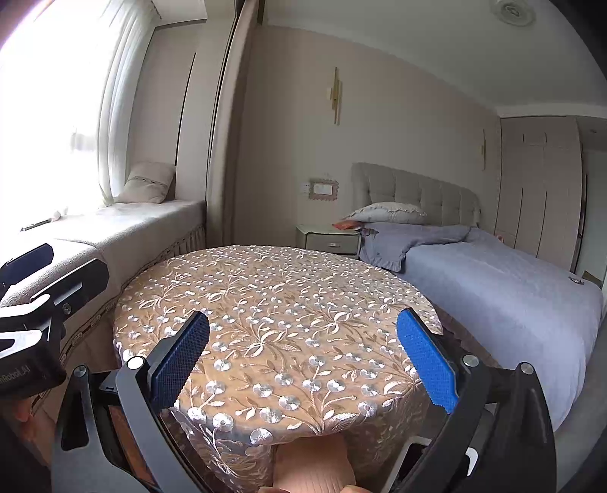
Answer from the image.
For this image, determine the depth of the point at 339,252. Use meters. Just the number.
1.877

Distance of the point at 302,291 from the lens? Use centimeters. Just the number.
54.7

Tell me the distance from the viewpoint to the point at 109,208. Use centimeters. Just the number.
96.2

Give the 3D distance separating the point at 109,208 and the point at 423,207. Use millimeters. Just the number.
2662

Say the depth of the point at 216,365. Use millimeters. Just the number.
282

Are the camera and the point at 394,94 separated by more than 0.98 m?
yes

